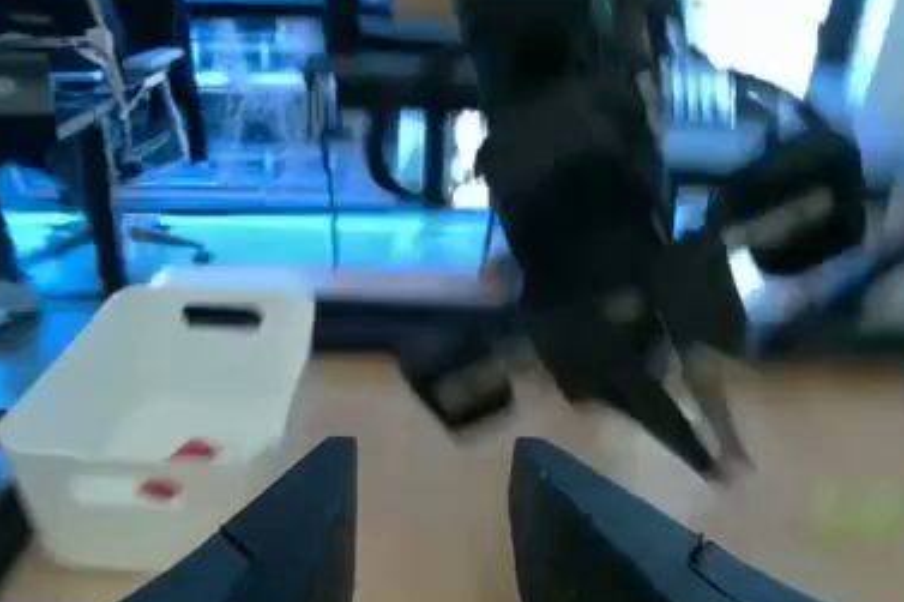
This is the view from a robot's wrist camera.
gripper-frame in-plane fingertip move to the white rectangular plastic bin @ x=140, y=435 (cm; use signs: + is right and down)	(-16.2, 17.7)
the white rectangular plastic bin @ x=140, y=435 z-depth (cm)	50.9
